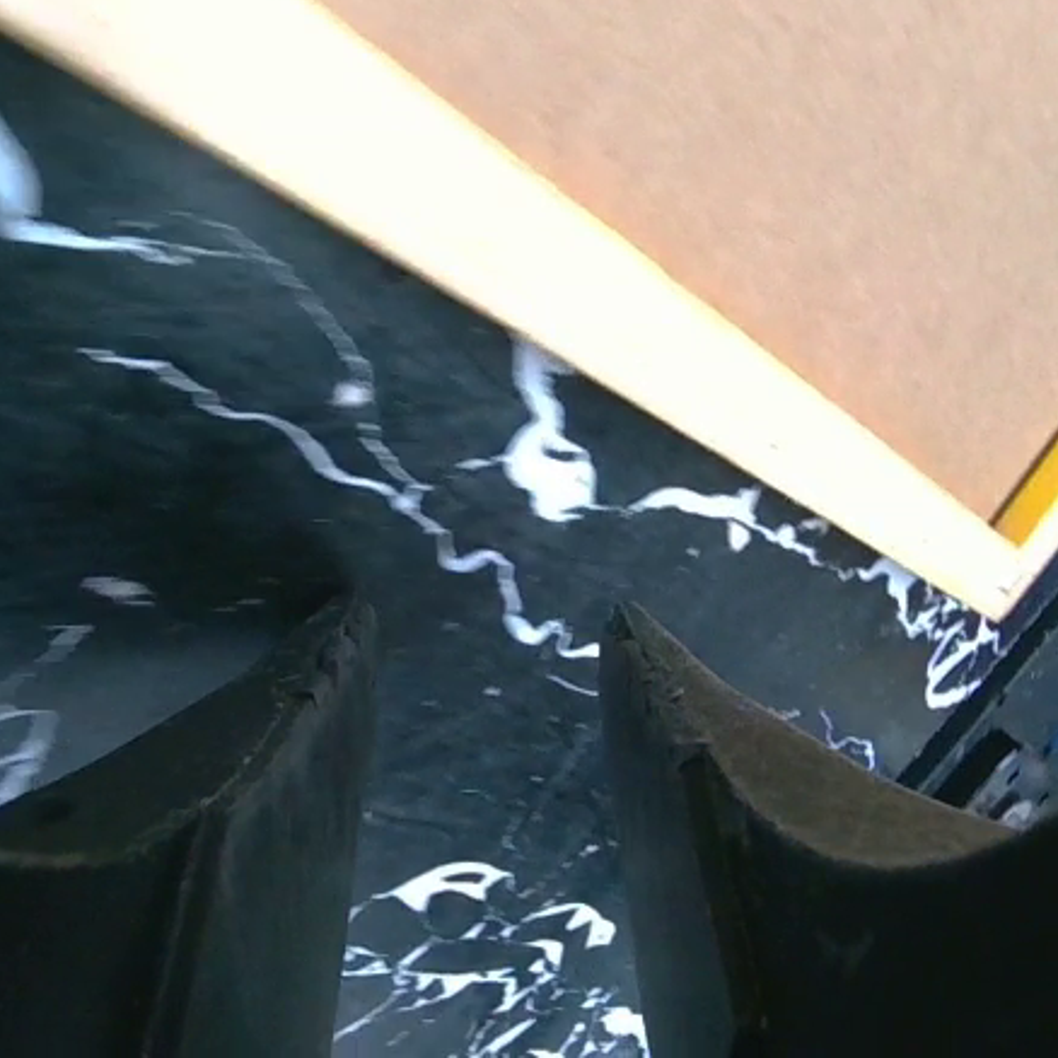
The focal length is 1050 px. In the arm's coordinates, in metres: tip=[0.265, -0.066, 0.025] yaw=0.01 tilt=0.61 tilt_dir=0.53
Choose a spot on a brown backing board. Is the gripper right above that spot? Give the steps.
Brown backing board: pixel (882, 105)
Going straight down, the gripper lands at: (448, 576)
Offset right in the image ≈ 0.062 m
Offset up in the image ≈ 0.063 m
Image right, in the arm's axes = (cos(yaw), sin(yaw)) = (cos(0.01), sin(0.01)) = (1.000, 0.010)
Image up, in the arm's axes = (-sin(yaw), cos(yaw)) = (-0.010, 1.000)
Move = offset right * image right + offset up * image up = 0.062 * (1.000, 0.010) + 0.063 * (-0.010, 1.000) = (0.061, 0.064) m
Target = tip + move = (0.265, -0.066) + (0.061, 0.064) = (0.326, -0.002) m
Length of the move = sqrt(0.061^2 + 0.064^2) = 0.088 m
Lined up (within 0.02 m)? 0.088 >= 0.02, so no
